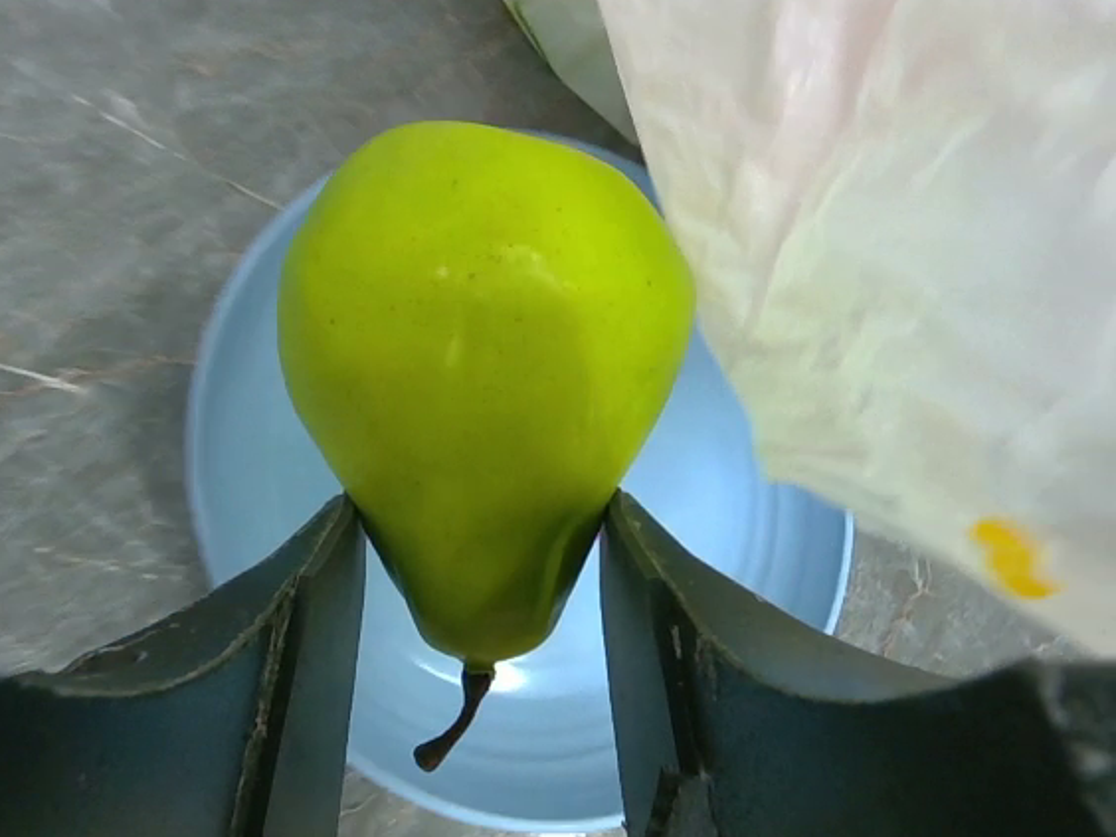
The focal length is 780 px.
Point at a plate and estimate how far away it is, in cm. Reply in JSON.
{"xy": [533, 768], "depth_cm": 21.0}
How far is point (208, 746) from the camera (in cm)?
6.4
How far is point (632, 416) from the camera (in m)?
0.13
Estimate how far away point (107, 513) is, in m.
0.20
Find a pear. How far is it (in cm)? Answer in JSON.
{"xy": [485, 309], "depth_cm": 11.3}
